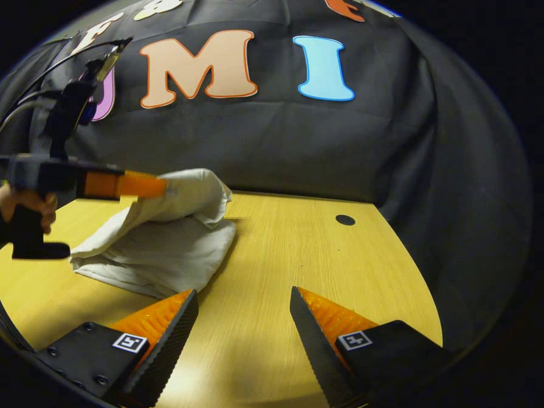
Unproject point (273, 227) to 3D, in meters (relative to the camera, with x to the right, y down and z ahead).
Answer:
(0.004, 0.062, 0.463)

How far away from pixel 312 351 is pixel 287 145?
21.61 inches

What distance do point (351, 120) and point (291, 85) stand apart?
20.8 cm

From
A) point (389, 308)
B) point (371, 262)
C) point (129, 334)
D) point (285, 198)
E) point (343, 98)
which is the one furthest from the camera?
point (285, 198)

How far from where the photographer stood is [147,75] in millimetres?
385

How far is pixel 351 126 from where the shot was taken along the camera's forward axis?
516 mm

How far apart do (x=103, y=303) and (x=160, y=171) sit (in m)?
0.549

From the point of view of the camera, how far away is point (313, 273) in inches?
12.78

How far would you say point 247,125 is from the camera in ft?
1.702

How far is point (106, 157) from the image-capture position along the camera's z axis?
531 millimetres

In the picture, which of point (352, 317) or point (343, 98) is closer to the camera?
point (352, 317)

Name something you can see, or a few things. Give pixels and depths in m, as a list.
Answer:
- black cloth wall [279, 140]: 0.541 m
- yellow wooden table [279, 262]: 0.347 m
- cream trousers [158, 247]: 0.290 m

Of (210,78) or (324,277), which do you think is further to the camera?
(210,78)

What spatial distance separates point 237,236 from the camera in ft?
1.357

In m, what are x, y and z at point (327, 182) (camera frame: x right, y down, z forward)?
(0.180, -0.079, 0.605)

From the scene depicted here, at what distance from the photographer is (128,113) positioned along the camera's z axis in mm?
453

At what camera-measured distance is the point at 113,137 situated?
0.490 metres

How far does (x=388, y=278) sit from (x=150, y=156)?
795 millimetres
